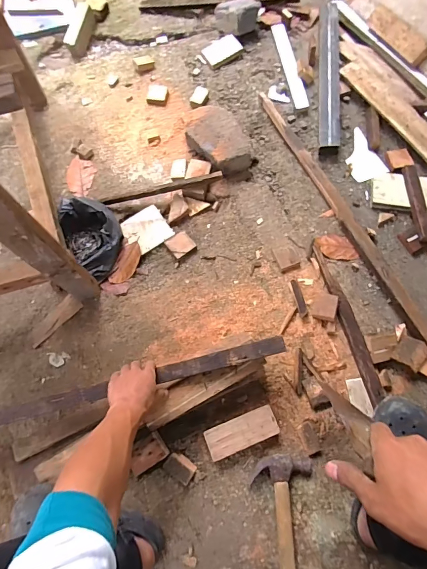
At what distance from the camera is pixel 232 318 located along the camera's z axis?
844 mm

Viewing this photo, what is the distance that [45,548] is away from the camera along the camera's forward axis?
0.900ft

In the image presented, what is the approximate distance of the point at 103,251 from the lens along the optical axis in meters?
0.873

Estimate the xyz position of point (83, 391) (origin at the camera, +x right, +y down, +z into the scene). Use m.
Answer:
(-0.250, 0.207, 0.690)

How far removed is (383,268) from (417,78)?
23.39 inches

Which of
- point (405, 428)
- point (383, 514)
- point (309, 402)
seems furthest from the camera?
point (309, 402)

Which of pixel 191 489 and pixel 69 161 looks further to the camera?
pixel 69 161

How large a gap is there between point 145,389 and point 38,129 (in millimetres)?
885

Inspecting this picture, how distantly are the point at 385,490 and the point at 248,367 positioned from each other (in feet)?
1.375

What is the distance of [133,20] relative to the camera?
1.237 m

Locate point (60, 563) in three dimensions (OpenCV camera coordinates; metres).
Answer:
(-0.113, 0.205, 0.262)

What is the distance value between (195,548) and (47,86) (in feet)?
4.309

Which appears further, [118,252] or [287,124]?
[287,124]

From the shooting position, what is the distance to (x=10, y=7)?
1.217m

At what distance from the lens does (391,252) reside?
888mm

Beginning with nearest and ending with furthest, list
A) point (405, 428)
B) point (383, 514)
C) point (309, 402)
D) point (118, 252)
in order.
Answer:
point (383, 514) < point (405, 428) < point (309, 402) < point (118, 252)

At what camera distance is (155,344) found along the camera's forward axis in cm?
83.9

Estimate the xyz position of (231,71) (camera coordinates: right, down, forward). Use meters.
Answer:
(0.055, -0.670, 1.126)

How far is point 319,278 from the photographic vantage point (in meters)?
0.862

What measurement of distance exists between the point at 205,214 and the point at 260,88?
472mm

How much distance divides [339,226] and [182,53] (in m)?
0.775

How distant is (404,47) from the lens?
100.6cm

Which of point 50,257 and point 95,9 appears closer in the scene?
point 50,257
